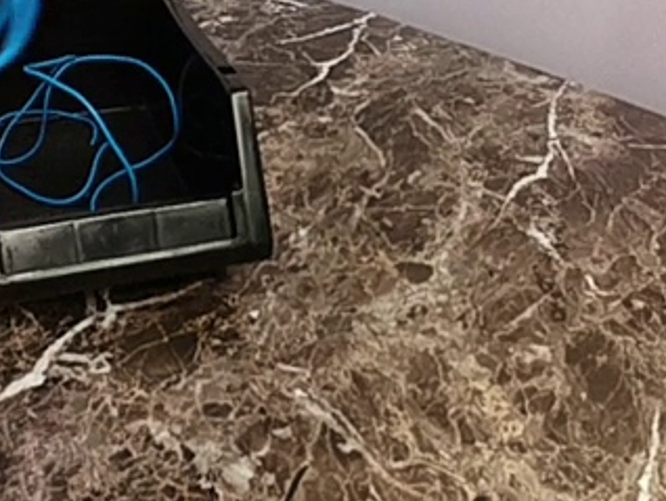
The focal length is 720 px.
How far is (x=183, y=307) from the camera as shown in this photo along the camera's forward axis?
28.9 centimetres

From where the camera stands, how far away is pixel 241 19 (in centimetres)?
53.9

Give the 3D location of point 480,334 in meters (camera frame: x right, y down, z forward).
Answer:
(0.062, 0.036, 0.299)

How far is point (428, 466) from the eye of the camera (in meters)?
0.243

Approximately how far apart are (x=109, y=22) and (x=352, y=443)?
25.5 centimetres

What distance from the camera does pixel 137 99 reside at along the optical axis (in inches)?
15.75

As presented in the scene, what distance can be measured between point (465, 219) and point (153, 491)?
214mm

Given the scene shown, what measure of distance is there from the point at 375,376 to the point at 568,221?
0.161 meters

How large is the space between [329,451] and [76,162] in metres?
0.203

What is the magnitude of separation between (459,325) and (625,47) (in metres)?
0.388

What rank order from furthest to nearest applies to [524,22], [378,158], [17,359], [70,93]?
[524,22] → [378,158] → [70,93] → [17,359]

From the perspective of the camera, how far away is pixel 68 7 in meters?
0.346

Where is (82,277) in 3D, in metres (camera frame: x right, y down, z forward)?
(-0.091, 0.011, 0.251)

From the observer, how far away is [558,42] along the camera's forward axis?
59.5cm

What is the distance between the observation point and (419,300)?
0.310 metres

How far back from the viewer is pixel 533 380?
279 mm

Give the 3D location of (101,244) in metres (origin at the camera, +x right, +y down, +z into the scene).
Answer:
(-0.085, -0.001, 0.255)

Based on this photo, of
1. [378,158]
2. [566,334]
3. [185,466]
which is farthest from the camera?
[378,158]

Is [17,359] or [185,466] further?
[17,359]

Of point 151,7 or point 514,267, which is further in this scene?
point 151,7

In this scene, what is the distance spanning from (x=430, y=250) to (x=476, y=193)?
63mm

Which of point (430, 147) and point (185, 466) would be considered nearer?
point (185, 466)

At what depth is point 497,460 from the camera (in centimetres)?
24.7
